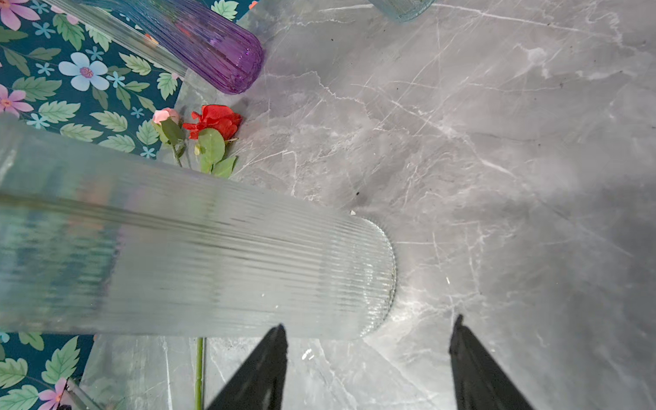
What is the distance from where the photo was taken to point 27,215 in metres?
0.107

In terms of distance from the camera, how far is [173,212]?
5.19 inches

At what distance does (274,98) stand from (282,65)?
54 millimetres

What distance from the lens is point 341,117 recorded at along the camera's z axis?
0.995 feet

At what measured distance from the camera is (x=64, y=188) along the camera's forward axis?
113mm

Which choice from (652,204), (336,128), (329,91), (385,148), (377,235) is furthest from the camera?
(329,91)

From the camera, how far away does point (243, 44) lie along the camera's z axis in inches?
18.49

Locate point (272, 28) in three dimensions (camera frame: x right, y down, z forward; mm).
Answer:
(-97, -296, 510)

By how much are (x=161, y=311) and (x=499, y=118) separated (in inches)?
8.38

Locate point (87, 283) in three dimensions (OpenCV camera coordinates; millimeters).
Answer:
(-83, 25, 118)

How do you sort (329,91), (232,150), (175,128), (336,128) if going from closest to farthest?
1. (336,128)
2. (329,91)
3. (232,150)
4. (175,128)

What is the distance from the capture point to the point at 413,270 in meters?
0.203

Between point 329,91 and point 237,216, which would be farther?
point 329,91

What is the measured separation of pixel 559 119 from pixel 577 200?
4.8cm

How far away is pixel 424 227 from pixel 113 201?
17.2cm

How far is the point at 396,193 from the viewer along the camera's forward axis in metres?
0.229

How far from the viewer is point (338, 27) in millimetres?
357

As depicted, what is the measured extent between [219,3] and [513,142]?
73.3 cm

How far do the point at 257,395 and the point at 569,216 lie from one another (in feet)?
0.538

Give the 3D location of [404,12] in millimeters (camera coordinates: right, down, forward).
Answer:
(75, -176, 262)

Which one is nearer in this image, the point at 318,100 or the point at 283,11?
the point at 318,100

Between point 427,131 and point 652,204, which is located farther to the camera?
point 427,131

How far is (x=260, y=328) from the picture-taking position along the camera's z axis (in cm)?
16.1
